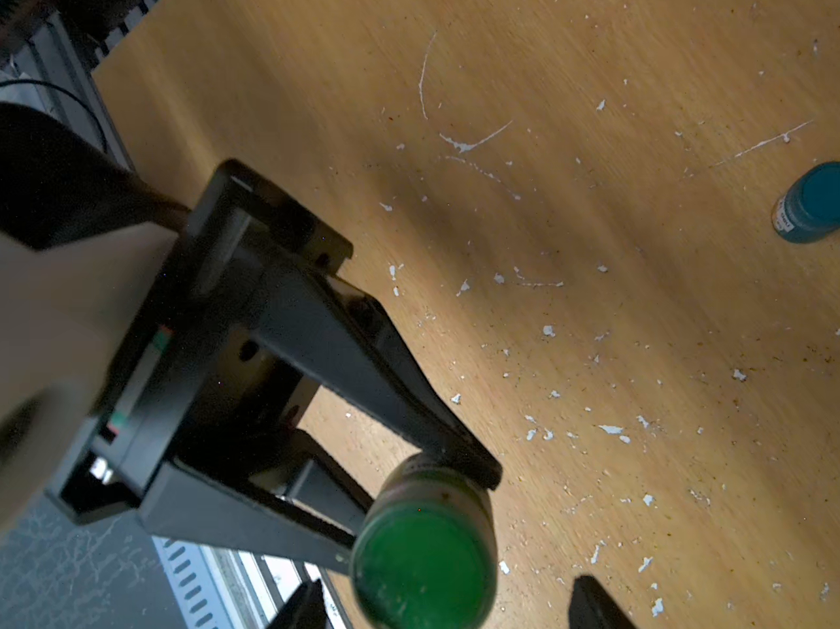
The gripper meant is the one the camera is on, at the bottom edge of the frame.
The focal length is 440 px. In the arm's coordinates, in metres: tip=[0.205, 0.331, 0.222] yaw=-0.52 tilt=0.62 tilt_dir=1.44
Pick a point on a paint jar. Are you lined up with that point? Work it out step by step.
Paint jar: at (826, 200)
Where the gripper would land if it went straight down: (438, 603)
Gap right in the image ≈ 0.168 m
Gap up in the image ≈ 0.142 m
Image right, in the arm's axes = (cos(yaw), sin(yaw)) = (cos(-0.52), sin(-0.52)) = (0.868, -0.497)
Image up, in the arm's axes = (-sin(yaw), cos(yaw)) = (0.497, 0.868)
Move = gap right × image right + gap up × image up = 0.168 × (0.868, -0.497) + 0.142 × (0.497, 0.868) = (0.216, 0.040) m
Goal = tip + move = (0.205, 0.331) + (0.216, 0.040) = (0.421, 0.371) m
Length of the move = √(0.216² + 0.040²) = 0.220 m
Lined up (within 0.02 m)? 0.220 ≥ 0.02, so no
